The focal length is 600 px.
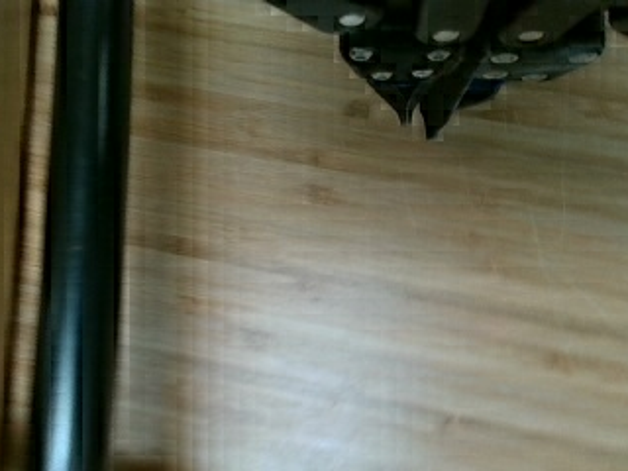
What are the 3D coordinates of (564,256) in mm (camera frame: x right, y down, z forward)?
(93, 8, 227)

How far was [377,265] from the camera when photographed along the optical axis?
0.229 meters

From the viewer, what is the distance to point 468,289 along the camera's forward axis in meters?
0.227

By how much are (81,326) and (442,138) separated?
147 millimetres

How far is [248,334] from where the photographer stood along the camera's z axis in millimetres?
227

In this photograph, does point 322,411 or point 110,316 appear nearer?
point 110,316

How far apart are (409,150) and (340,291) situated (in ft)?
0.199

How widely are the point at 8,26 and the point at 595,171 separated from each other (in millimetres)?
229

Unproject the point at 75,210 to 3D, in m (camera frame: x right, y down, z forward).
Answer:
(-0.064, -0.007, 0.163)

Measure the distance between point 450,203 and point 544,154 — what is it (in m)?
0.040

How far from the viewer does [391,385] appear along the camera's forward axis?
223 mm

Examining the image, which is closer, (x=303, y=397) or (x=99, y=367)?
(x=99, y=367)

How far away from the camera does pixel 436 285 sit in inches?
8.94

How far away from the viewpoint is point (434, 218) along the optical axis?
23.0cm

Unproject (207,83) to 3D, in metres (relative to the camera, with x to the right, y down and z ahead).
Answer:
(-0.043, -0.061, 0.240)

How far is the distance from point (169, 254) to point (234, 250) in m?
0.025

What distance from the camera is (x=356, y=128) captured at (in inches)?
9.28

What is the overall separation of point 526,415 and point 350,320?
0.233ft

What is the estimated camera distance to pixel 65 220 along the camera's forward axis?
6.40 inches

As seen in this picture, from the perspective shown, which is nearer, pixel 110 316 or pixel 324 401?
pixel 110 316

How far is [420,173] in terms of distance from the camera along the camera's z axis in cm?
23.3
